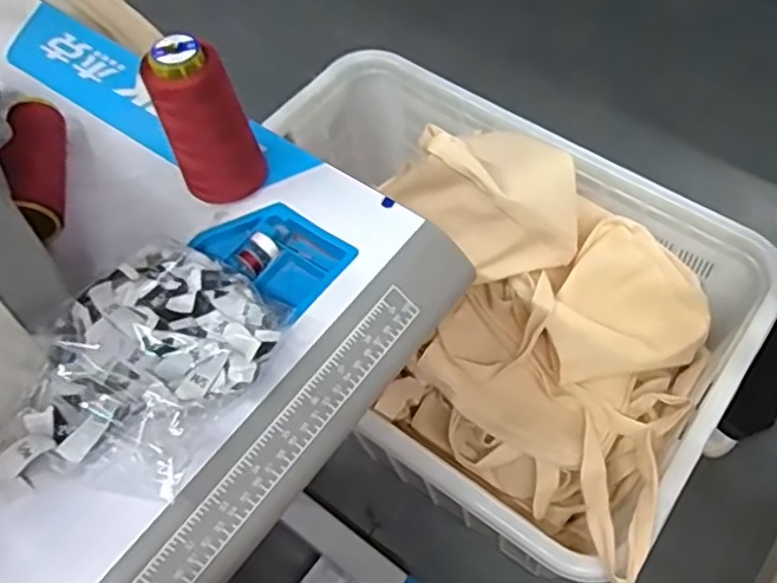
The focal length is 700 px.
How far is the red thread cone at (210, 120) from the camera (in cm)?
45.2
